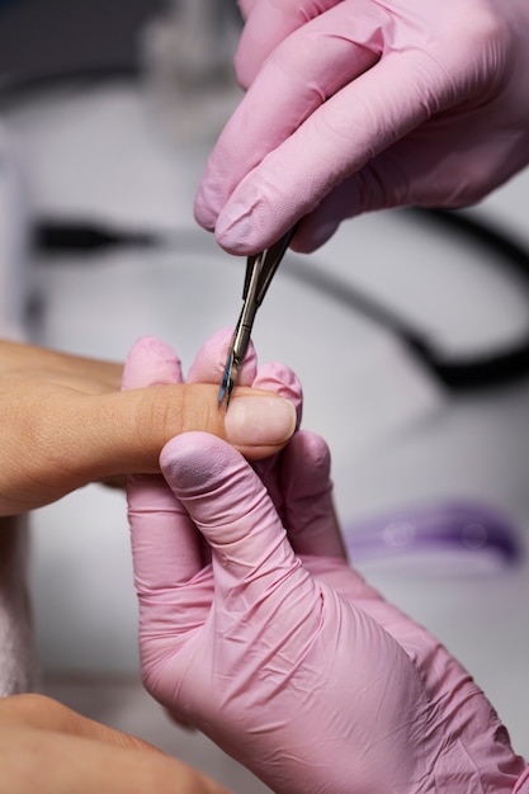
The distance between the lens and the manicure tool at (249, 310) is 30 cm.
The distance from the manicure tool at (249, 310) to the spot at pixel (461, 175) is 9 cm.
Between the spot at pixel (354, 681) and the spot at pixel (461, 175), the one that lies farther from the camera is the spot at pixel (461, 175).
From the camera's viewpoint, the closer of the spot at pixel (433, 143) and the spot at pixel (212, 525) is the spot at pixel (212, 525).
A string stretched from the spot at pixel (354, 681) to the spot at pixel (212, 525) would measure 4 cm.
